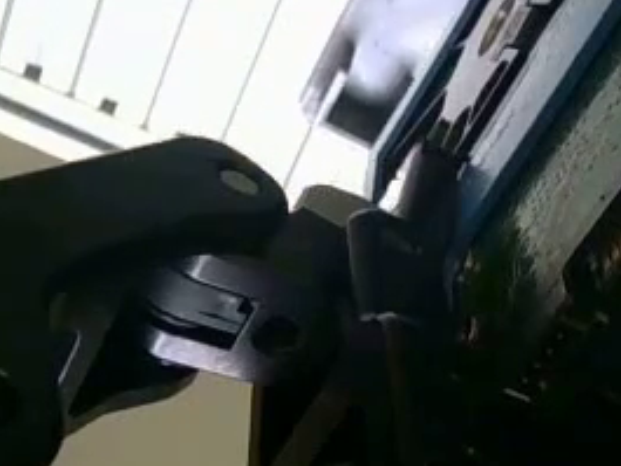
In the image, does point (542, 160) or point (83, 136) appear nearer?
point (542, 160)

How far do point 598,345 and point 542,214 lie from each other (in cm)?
1.8

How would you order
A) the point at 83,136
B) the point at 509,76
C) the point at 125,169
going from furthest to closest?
the point at 83,136 > the point at 509,76 > the point at 125,169

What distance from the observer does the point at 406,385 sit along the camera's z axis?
8.7cm

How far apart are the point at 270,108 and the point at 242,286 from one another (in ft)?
1.33

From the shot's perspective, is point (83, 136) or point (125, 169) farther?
point (83, 136)

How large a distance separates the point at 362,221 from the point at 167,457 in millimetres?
1669

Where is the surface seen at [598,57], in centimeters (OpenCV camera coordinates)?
(3.4, -2.1, 10.8)

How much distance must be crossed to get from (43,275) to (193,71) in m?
0.42

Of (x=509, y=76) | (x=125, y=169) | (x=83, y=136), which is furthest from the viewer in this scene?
(x=83, y=136)

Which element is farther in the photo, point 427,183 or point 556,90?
point 427,183

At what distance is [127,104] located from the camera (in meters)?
0.51

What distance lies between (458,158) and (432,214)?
1.4cm

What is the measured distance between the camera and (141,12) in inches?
19.18

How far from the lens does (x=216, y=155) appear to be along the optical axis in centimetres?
11.1

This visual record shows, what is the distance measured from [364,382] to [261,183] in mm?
30

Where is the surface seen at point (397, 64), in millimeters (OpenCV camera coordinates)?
(45, -85, 472)

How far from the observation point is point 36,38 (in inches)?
19.76

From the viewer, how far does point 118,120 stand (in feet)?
1.70

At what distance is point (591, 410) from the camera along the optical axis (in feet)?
0.32

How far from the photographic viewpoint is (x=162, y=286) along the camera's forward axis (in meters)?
0.10

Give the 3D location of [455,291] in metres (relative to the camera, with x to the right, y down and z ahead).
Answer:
(0.018, 0.007, 0.116)

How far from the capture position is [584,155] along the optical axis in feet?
0.34
